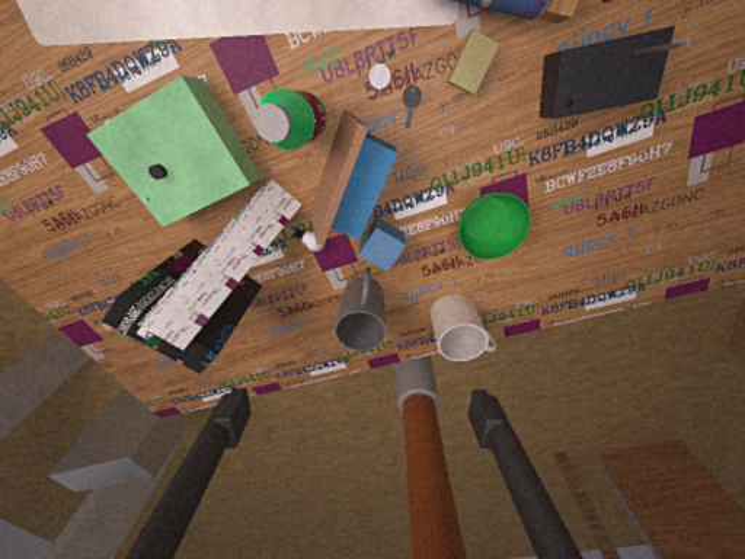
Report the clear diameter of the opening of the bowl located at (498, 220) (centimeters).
9.3
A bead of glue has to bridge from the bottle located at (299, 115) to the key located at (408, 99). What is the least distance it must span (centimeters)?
9.7
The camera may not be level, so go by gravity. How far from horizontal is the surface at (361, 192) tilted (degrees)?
0
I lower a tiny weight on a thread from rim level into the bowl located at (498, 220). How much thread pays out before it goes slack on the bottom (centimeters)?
3.6
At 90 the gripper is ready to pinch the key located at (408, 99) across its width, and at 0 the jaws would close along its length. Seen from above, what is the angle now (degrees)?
84
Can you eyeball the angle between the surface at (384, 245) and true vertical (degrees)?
89
